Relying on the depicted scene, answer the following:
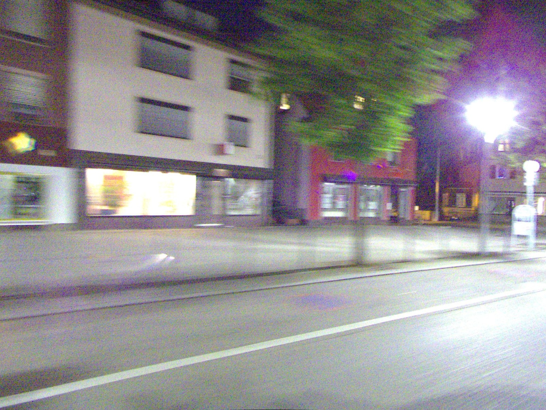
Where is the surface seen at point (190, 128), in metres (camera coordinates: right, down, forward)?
(-4.00, -3.53, 16.28)

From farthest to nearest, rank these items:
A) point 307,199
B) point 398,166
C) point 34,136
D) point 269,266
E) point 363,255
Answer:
1. point 398,166
2. point 307,199
3. point 34,136
4. point 363,255
5. point 269,266

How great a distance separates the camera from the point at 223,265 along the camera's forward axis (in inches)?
297

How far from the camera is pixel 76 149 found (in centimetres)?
1339

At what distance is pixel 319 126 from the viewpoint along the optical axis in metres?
7.11

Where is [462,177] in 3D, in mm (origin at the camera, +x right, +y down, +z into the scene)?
(24989, -3465, 44359)

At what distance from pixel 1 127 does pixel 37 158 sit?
141 centimetres

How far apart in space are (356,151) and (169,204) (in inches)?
432

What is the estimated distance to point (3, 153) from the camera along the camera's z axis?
11937mm

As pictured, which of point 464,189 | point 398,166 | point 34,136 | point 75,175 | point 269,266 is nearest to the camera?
point 269,266

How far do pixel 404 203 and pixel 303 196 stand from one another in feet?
27.3

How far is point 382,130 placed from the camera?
7.40 meters

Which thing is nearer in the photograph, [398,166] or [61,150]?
[61,150]

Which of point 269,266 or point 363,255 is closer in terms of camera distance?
point 269,266

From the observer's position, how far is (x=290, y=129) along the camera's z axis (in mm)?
9285

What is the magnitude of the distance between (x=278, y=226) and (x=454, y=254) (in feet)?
32.0

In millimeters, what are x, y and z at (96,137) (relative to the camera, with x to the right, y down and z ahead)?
(-7245, -2643, 13785)

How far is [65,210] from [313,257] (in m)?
10.2

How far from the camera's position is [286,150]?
2224 cm

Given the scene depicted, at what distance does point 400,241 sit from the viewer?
553 inches

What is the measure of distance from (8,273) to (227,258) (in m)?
4.42

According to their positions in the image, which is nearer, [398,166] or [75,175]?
[75,175]

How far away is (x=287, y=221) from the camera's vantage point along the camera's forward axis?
2062cm
